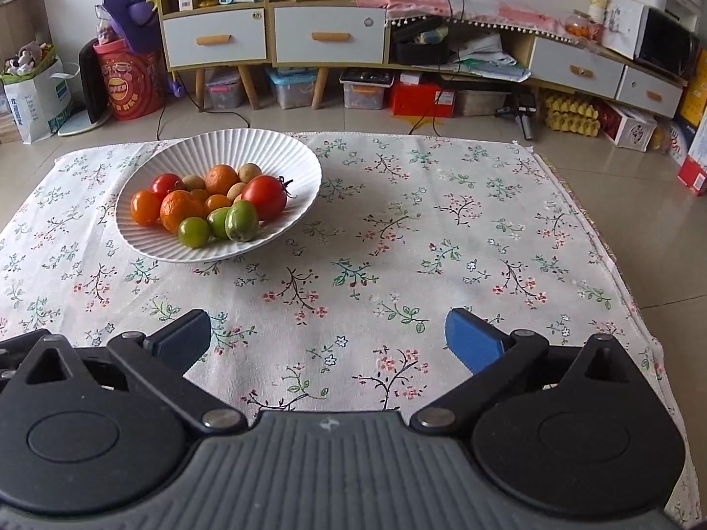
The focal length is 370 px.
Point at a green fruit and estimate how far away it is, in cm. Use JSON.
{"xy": [242, 218], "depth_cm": 28.5}
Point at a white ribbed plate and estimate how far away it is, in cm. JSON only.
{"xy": [277, 154], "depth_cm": 39.3}
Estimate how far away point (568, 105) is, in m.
1.19
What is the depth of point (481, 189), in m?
0.40
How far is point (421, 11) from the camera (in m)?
1.00
